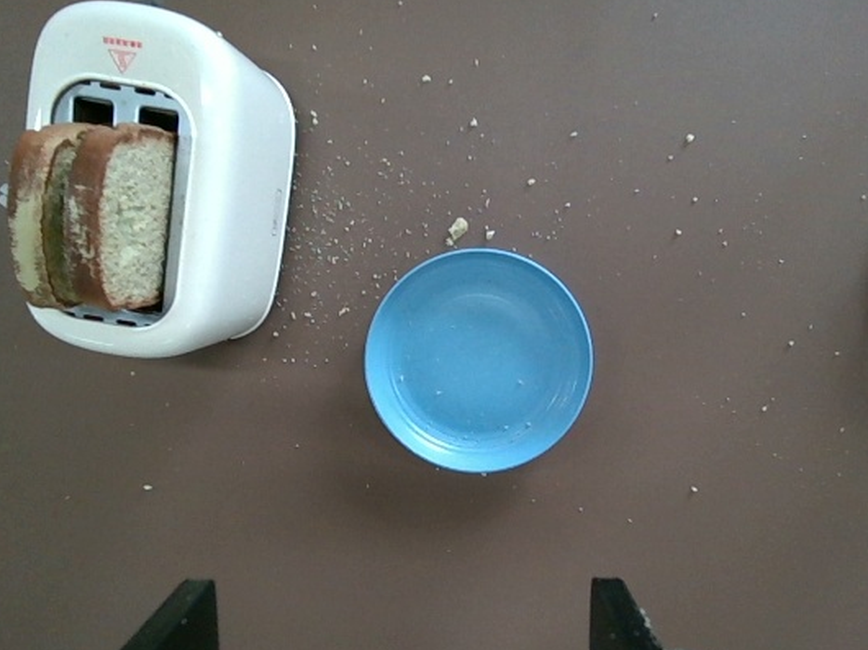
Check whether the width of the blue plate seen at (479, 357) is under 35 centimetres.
Yes.
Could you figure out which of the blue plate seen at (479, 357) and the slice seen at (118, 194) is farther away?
The blue plate.
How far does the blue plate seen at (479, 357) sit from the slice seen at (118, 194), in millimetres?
Roughly 319 millimetres.
